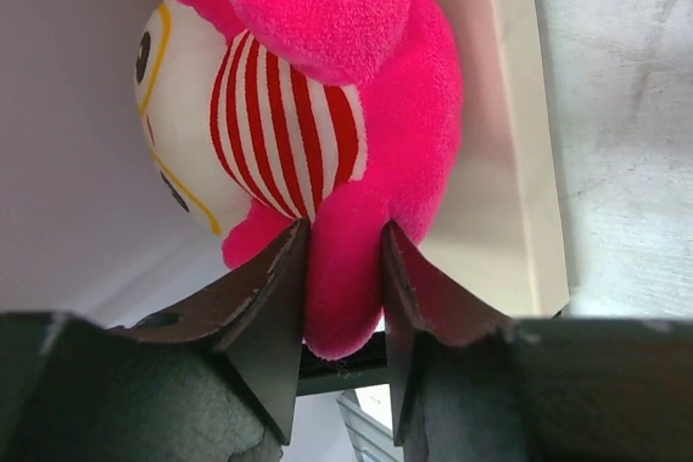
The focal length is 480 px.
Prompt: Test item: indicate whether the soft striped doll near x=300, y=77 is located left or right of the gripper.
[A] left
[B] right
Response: [A]

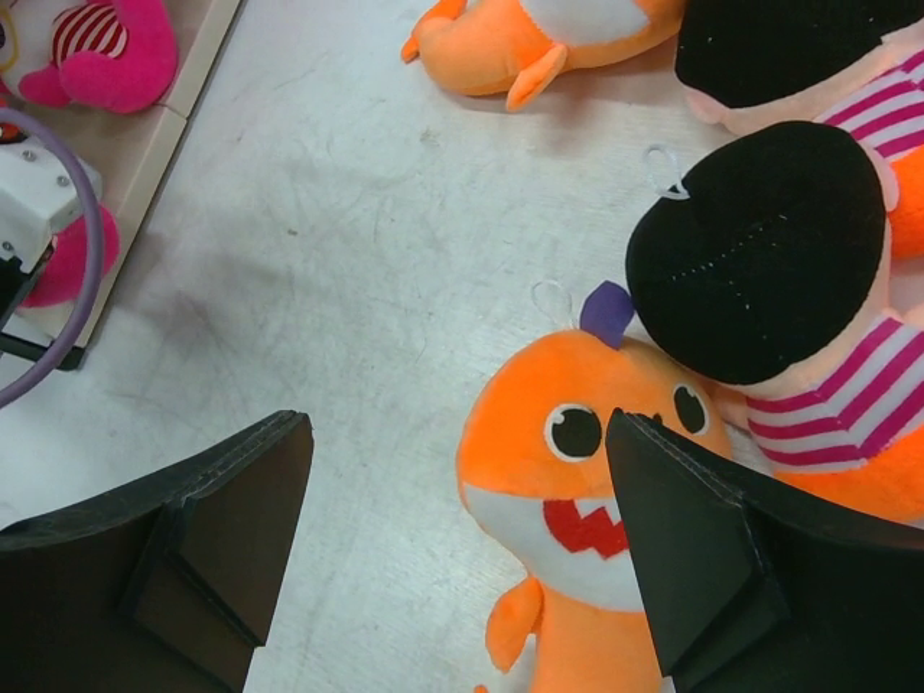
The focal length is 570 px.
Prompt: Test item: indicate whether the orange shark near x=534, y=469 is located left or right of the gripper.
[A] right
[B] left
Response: [A]

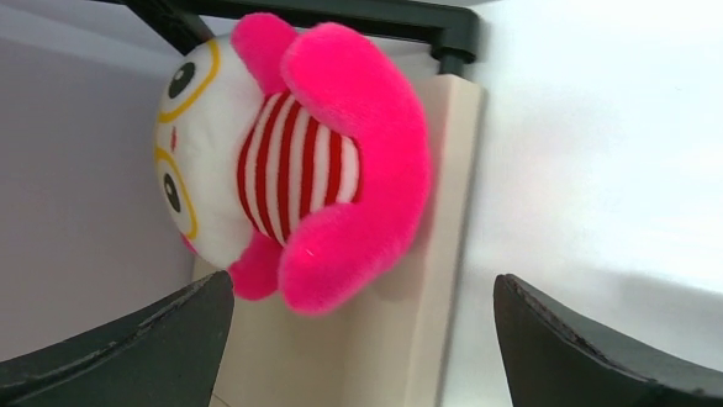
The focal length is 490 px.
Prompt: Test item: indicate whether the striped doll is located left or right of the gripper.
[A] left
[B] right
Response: [A]

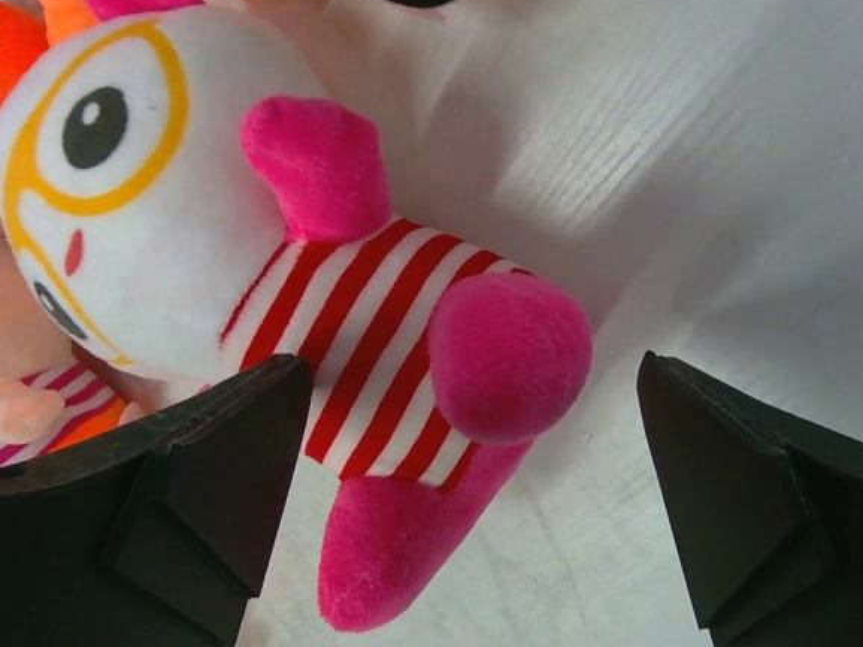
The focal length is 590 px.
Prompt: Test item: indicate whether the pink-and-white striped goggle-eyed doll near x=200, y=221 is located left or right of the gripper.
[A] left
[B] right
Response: [A]

